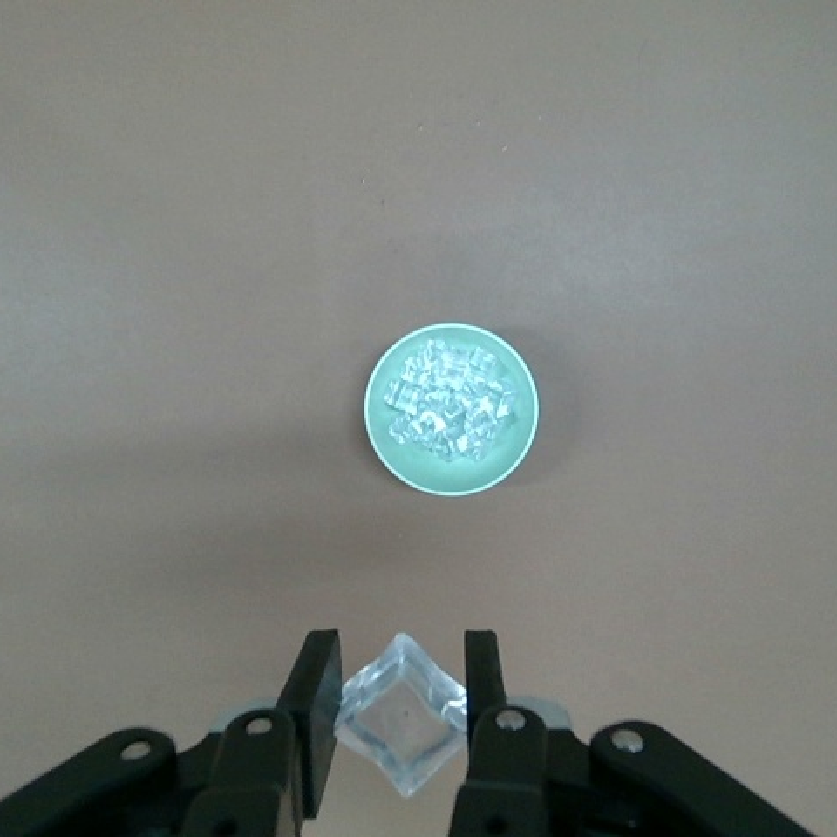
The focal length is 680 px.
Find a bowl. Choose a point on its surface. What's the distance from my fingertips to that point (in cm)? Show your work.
Where the fingertips would meet: at (400, 667), depth ≈ 16.4 cm
Bowl: at (452, 457), depth ≈ 56.1 cm
Forward = object depth − fingertip depth = 56.1 − 16.4 = 39.7 cm
Right of the fingertips ≈ 1.7 cm
Down from the fingertips ≈ -3.0 cm
Total distance = √(forward² + right² + down²) = √(39.7² + 1.7² + (-3.0)²) = 39.8 cm
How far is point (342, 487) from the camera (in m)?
0.59
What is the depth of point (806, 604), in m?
0.59
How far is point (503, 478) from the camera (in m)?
0.58
